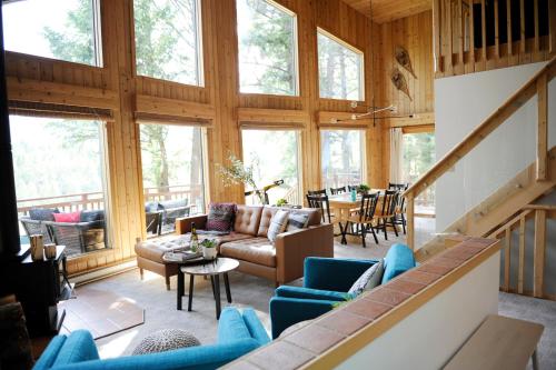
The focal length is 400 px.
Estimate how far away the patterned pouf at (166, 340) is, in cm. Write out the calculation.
Edge pixels: (132, 353), (199, 341)
True span ≈ 34.2 cm
Span in the image = √((199 − 132)² + (353 − 341)²) = 68 px
Depth = focal length × true span ÷ span in the image = 400 × 34.2 ÷ 68 = 201.2 cm
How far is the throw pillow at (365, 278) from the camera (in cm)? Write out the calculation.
Edge pixels: (347, 294), (384, 262)
True span ≈ 29.8 cm
Span in the image = √((384 − 347)² + (294 − 262)²) = 49 px
Depth = focal length × true span ÷ span in the image = 400 × 29.8 ÷ 49 = 243.3 cm
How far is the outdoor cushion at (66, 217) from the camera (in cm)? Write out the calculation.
Edge pixels: (53, 218), (80, 216)
True span ≈ 33.1 cm
Span in the image = √((80 − 53)² + (218 − 216)²) = 27 px
Depth = focal length × true span ÷ span in the image = 400 × 33.1 ÷ 27 = 490.4 cm
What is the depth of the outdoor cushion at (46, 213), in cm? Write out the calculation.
Edge pixels: (28, 211), (59, 212)
True span ≈ 36.9 cm
Span in the image = √((59 − 28)² + (212 − 211)²) = 31 px
Depth = focal length × true span ÷ span in the image = 400 × 36.9 ÷ 31 = 476.1 cm
